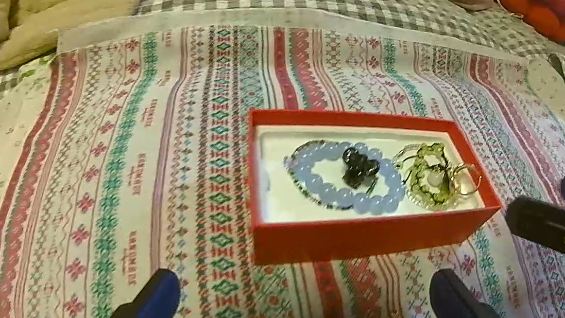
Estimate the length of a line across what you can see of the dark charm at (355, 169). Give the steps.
True size: about 2.4 cm
Edge pixels: (347, 185), (364, 155)
Size in pixels = sqrt((364 - 347)^2 + (185 - 155)^2) = 34 px
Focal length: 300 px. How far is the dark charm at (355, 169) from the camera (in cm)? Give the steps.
Depth = focal length * true size / size in pixels = 300 * 2.4 / 34 = 21.2 cm
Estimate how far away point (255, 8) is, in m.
0.327
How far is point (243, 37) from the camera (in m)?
0.322
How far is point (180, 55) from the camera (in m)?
0.306
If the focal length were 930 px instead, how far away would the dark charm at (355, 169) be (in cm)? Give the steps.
Depth = focal length * true size / size in pixels = 930 * 2.4 / 34 = 65.6 cm
